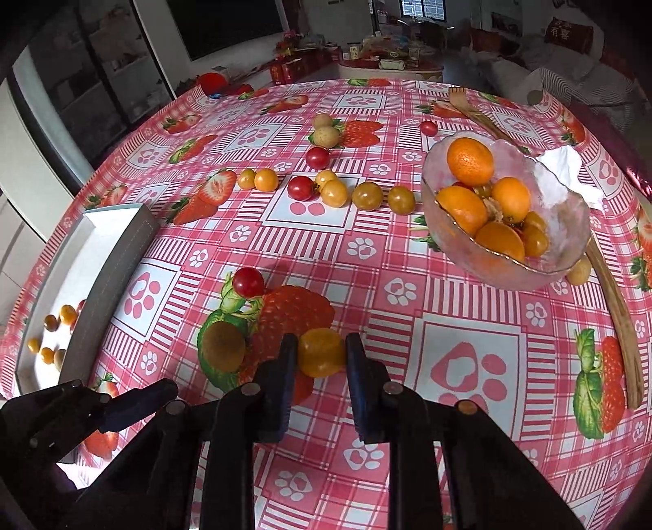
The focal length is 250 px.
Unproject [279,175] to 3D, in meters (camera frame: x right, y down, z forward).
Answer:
(-0.039, -0.100, 0.227)

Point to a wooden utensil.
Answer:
[611,301]

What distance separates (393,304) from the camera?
139 millimetres

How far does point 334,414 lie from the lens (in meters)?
0.114

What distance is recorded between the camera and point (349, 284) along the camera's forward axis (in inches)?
5.97

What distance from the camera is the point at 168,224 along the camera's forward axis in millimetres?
225

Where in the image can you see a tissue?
(566,171)

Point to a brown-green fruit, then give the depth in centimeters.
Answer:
(223, 347), 12.1 centimeters

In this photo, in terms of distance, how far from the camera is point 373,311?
13.9 cm

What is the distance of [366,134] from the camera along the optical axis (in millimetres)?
246

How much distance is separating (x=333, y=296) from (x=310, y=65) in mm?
3514

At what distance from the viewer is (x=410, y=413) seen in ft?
0.215

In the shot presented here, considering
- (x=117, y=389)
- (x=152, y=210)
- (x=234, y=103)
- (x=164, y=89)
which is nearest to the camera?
(x=117, y=389)

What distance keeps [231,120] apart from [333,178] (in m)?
0.314

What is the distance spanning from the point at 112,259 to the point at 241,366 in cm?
16.3

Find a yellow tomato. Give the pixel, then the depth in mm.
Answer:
[321,354], 110 mm

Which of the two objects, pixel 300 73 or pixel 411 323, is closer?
pixel 411 323

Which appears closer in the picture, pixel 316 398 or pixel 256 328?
pixel 316 398

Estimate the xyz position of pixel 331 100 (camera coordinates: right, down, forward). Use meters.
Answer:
(0.019, -0.284, 0.327)

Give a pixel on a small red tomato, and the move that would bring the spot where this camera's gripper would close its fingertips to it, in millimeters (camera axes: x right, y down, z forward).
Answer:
[247,281], offset (-45, -34, 19)

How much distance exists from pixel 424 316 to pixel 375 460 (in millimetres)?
83

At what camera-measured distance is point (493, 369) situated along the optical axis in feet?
0.352
